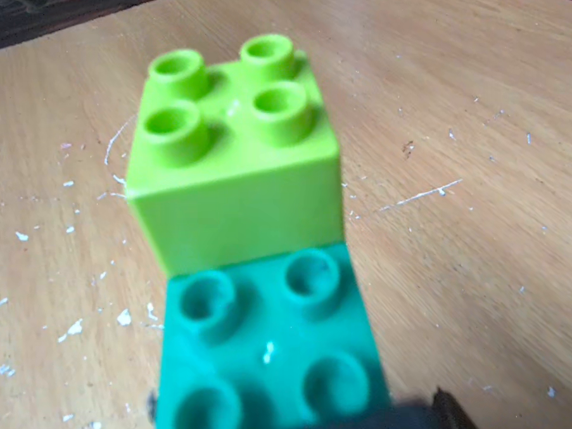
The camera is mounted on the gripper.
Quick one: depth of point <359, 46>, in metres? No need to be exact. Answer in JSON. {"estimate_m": 0.40}
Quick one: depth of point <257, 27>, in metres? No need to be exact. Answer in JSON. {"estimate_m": 0.46}
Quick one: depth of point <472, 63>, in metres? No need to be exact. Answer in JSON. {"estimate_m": 0.35}
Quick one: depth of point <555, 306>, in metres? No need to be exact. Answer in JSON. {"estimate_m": 0.20}
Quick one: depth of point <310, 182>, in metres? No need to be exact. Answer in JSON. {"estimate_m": 0.06}
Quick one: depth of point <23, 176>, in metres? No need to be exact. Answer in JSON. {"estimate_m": 0.33}
